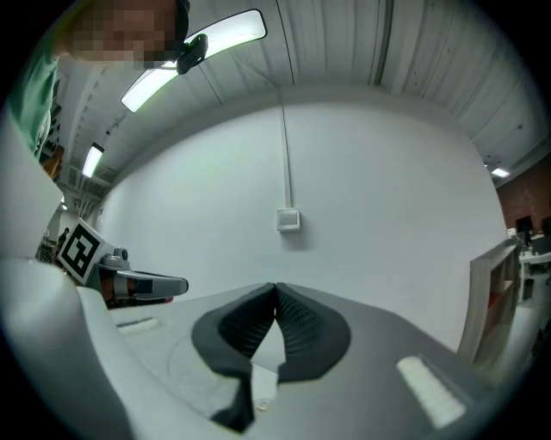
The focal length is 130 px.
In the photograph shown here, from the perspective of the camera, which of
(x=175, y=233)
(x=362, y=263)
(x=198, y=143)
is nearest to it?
(x=362, y=263)

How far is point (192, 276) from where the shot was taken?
1.793ft

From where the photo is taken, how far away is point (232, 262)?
1.731ft

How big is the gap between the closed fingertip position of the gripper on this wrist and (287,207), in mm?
446

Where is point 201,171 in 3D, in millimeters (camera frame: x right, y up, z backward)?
(-470, 297, -728)

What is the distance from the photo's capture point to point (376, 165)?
523 millimetres

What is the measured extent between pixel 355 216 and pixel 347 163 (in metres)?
0.27

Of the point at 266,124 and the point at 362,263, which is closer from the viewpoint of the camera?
the point at 362,263

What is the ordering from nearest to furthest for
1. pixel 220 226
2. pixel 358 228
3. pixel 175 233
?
1. pixel 358 228
2. pixel 220 226
3. pixel 175 233

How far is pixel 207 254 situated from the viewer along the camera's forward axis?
22.10 inches

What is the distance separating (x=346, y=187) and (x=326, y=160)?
6.73 inches

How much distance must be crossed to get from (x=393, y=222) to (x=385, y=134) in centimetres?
56.1

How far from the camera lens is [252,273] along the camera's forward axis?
0.50 metres

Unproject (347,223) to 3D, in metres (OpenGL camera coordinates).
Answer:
(0.282, -0.018, -0.482)

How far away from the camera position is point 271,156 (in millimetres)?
644

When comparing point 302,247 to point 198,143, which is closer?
point 302,247

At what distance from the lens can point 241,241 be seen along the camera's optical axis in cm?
54.6

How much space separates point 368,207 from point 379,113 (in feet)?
2.58

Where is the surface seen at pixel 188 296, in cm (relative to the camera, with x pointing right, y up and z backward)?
(-44.5, -39.6, -52.2)

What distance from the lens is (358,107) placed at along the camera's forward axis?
663mm

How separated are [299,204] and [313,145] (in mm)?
349

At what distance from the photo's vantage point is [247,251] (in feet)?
1.73

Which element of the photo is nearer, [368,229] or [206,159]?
[368,229]

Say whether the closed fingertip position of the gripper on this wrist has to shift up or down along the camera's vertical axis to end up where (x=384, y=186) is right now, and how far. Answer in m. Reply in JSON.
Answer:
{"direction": "up", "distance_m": 0.203}

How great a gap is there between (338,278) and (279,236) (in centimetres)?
27.8

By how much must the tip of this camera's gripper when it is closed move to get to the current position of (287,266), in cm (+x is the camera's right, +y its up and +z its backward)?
(4.7, -13.3, -37.4)

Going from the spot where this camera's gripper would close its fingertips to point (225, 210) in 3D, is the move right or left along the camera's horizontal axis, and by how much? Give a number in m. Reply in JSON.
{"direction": "left", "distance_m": 0.239}
